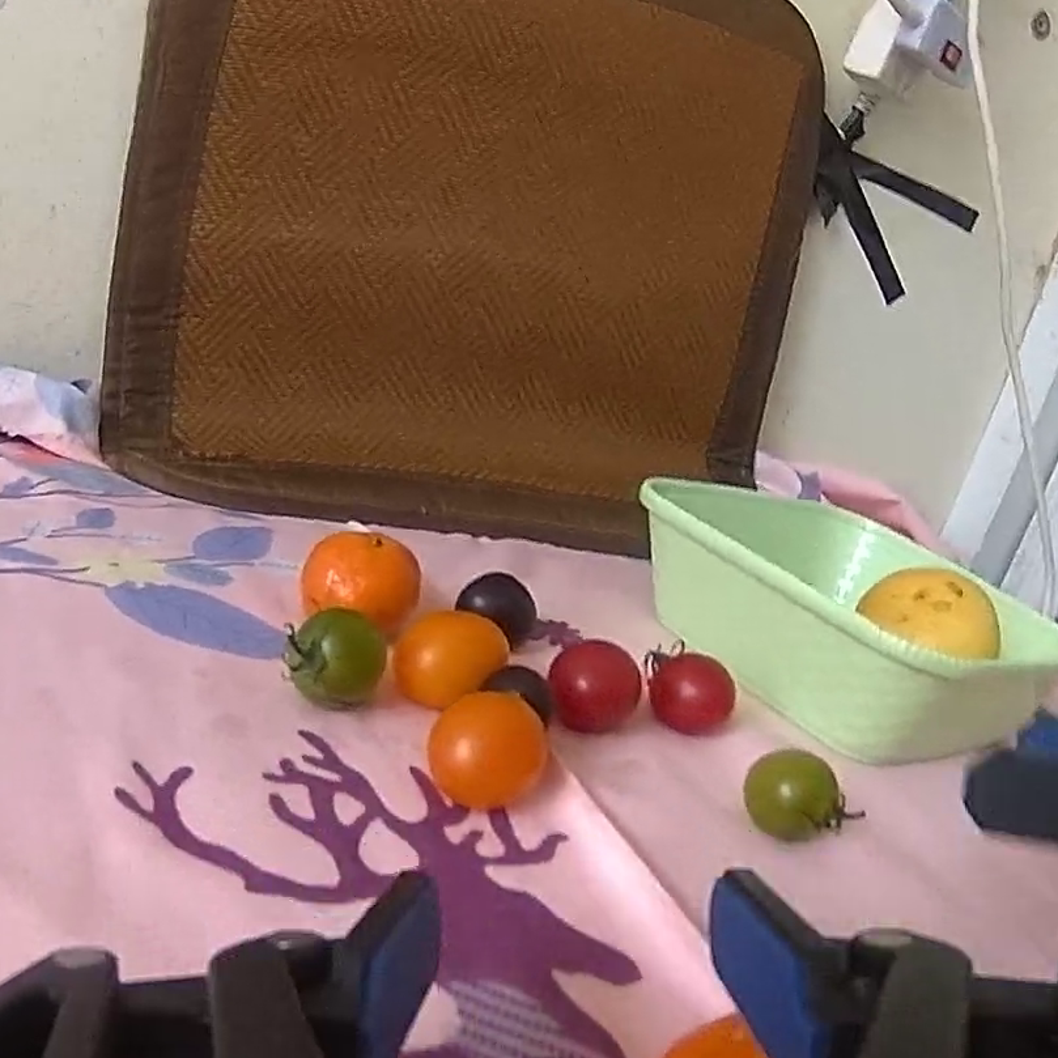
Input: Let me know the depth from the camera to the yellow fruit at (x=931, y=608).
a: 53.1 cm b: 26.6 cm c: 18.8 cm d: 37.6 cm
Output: d
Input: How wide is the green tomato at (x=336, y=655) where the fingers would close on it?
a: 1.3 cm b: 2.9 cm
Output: b
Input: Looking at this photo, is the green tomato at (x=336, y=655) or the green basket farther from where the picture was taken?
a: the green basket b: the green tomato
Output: a
